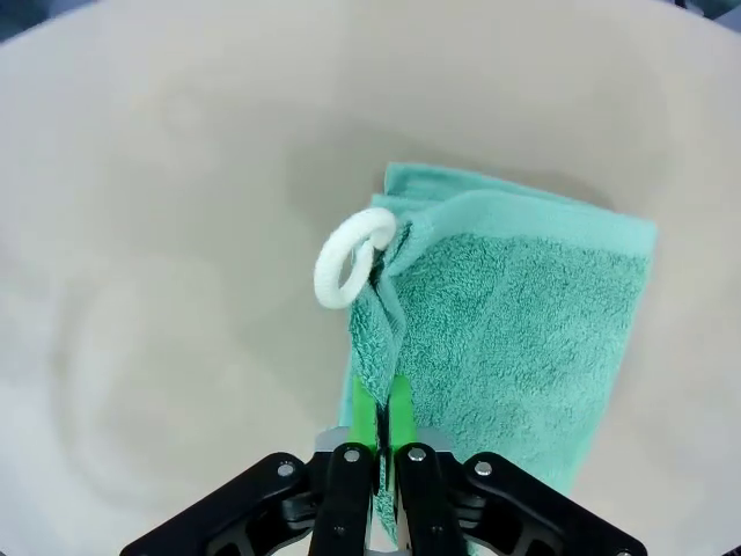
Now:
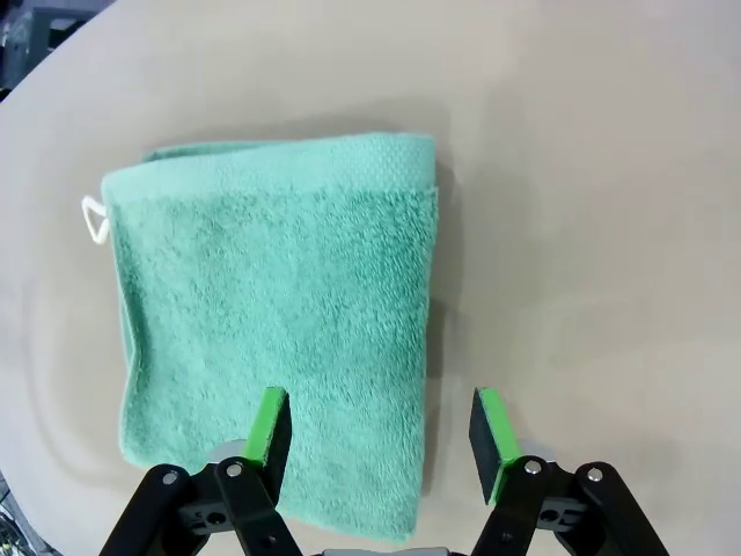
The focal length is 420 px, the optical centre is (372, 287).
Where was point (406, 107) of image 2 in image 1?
[629, 187]
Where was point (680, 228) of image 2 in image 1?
[728, 279]
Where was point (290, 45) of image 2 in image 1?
[558, 108]
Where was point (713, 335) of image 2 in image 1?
[730, 336]
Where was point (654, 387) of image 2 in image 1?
[701, 365]
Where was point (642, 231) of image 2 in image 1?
[714, 279]
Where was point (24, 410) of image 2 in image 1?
[27, 435]
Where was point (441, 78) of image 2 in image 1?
[649, 173]
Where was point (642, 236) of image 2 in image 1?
[713, 283]
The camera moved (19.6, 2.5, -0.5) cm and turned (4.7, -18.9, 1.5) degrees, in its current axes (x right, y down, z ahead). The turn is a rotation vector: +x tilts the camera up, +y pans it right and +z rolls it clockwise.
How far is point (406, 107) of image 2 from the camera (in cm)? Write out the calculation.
Same point in image 1: (629, 187)
Lens distortion: too large to triangulate
Depth by eye ~ 15.9 cm
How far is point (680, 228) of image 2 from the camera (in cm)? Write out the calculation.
Same point in image 1: (728, 279)
Lens distortion: too large to triangulate
Depth by eye ~ 13.5 cm
